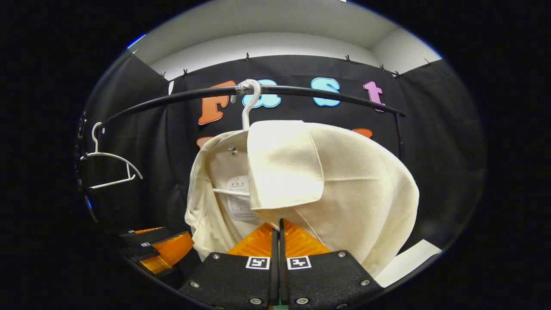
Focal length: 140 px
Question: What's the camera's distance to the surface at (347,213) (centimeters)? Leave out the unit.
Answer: 12.6

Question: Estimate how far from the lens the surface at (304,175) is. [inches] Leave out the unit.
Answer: 4.9

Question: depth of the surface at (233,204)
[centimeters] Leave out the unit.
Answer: 23.3

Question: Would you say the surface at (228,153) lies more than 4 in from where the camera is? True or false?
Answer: true

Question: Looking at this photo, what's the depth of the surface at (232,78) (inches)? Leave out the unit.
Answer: 31.3

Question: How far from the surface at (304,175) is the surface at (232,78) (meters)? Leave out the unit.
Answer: 1.010

